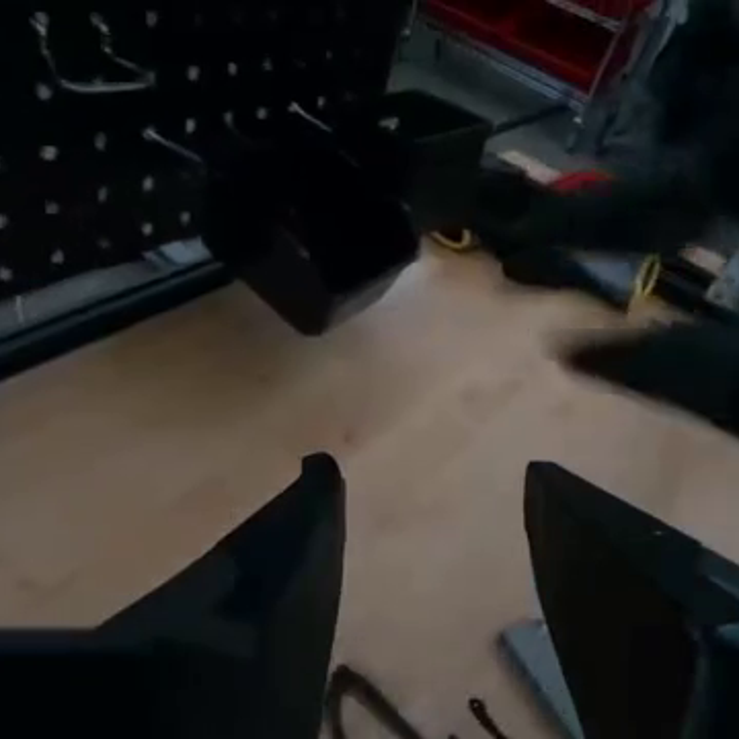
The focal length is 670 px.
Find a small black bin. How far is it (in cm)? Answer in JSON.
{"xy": [308, 232], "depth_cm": 37.1}
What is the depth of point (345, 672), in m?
0.308
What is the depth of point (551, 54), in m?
3.367
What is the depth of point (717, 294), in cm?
65.3
